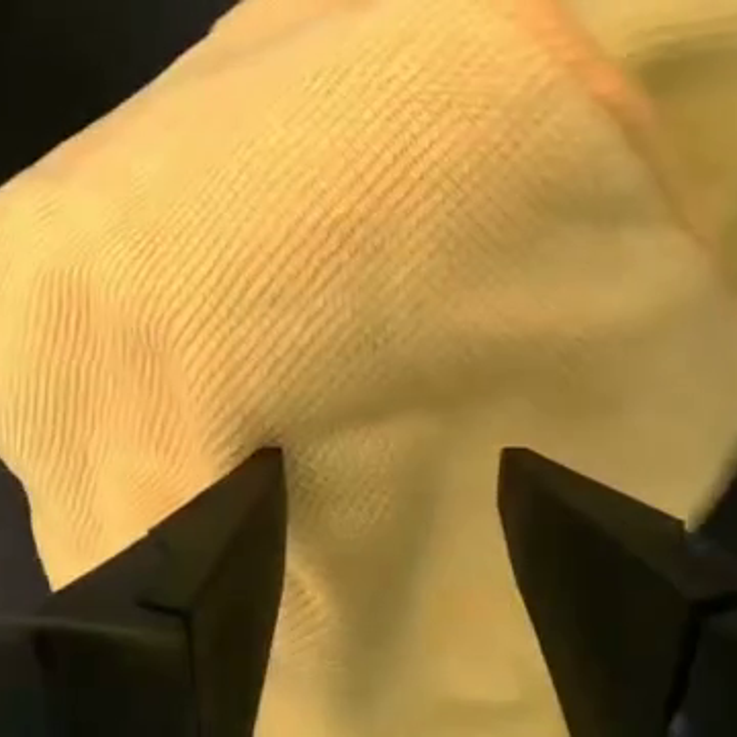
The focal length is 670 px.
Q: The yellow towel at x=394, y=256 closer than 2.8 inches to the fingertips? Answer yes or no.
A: yes
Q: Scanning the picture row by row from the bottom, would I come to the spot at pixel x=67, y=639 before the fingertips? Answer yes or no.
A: yes
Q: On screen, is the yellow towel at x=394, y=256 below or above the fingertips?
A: above
